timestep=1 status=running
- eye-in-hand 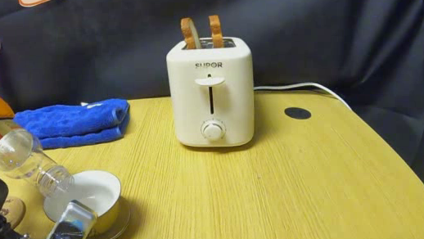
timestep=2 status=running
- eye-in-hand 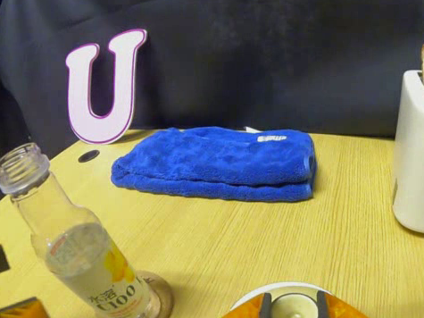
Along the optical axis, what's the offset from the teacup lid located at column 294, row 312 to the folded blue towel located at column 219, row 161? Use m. 0.339 meters
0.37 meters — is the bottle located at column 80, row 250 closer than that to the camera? yes
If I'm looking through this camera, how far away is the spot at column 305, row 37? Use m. 0.442 meters
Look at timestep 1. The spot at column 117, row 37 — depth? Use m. 0.585 meters
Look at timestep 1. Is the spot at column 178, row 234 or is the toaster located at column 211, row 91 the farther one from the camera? the toaster located at column 211, row 91
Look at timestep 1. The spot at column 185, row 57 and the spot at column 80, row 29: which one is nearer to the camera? the spot at column 185, row 57
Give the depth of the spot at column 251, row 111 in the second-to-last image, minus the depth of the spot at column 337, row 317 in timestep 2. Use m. 0.297 meters
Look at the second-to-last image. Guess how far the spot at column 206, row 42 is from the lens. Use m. 0.526 meters
